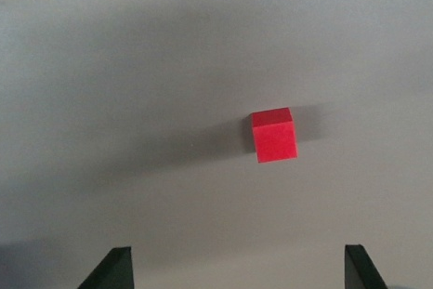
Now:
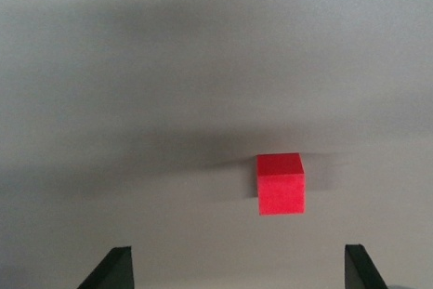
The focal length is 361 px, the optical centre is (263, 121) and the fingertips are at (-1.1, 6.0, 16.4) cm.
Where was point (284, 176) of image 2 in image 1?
[276, 125]
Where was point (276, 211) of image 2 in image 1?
[272, 158]
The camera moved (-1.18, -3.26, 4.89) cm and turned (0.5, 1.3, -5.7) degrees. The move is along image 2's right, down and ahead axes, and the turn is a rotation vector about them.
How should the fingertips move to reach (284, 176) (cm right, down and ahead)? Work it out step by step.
In image 1: (276, 125)
Lens distortion: small
With the camera's turn undone = (276, 125) rotated by (-0.5, -1.3, 5.7) degrees = (267, 129)
Parallax in y = 129 - 176 = -47 px
Pixels from centre = 129 - 121 = 8 px
Depth = (focal length · move down - pixels from centre · move ahead) / parallax = (361 · (-3.26) - 8 · 4.89) / (-47) = (-1176.86 - 39.12) / (-47) = -1215.98 / (-47) = 25.9 cm
Right of the camera = (x - centre x) · depth / focal length = (284 - 263) · 25.9 / 361 = 1.5 cm
Down from the camera = (y - centre y) · depth / focal length = (176 - 121) · 25.9 / 361 = 3.9 cm
Offset = (right, down, depth) - fingertips = (1.5, 3.9, 25.9) - (-1.1, 6.0, 16.4) = (2.6, -2.1, 9.5) cm
Would the fingertips close on that exact spot? no
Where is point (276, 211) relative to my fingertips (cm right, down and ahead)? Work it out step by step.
In image 1: (272, 158)
Lens distortion: small
With the camera's turn undone = (272, 158) rotated by (-0.5, -1.3, 5.7) degrees = (260, 161)
Parallax in y = 161 - 211 = -50 px
Pixels from centre = 161 - 121 = 40 px
Depth = (focal length · move down - pixels from centre · move ahead) / parallax = (361 · (-3.26) - 40 · 4.89) / (-50) = (-1176.86 - 195.6) / (-50) = -1372.46 / (-50) = 27.4 cm
Right of the camera = (x - centre x) · depth / focal length = (276 - 263) · 27.4 / 361 = 1.0 cm
Down from the camera = (y - centre y) · depth / focal length = (211 - 121) · 27.4 / 361 = 6.8 cm
Offset = (right, down, depth) - fingertips = (1.0, 6.8, 27.4) - (-1.1, 6.0, 16.4) = (2.1, 0.8, 11.0) cm
Would the fingertips close on that exact spot? no
